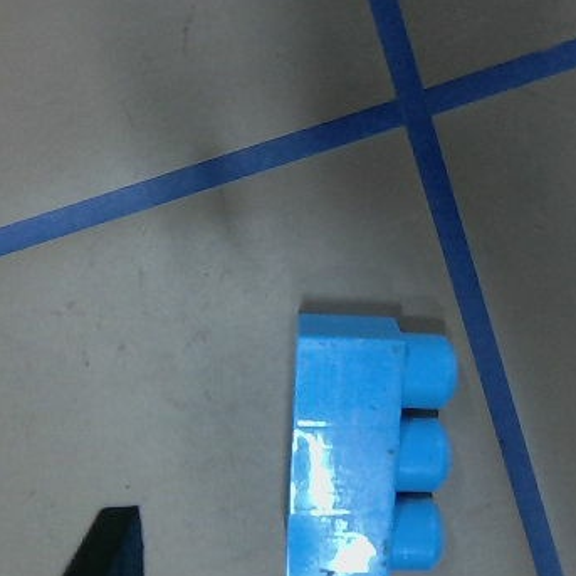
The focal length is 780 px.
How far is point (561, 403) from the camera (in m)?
0.305
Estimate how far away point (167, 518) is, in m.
0.307
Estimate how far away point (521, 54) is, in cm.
28.1
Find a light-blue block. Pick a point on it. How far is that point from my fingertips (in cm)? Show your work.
Where the fingertips would meet: at (383, 519), depth ≈ 16.0 cm
Light-blue block: at (365, 454), depth ≈ 27.2 cm
Ahead = object depth - fingertip depth = 27.2 - 16.0 = 11.2 cm
Right of the fingertips ≈ 0.2 cm
Down from the fingertips ≈ 1.7 cm
Total distance = sqrt(ahead^2 + right^2 + down^2) = sqrt(11.2^2 + 0.2^2 + 1.7^2) = 11.3 cm
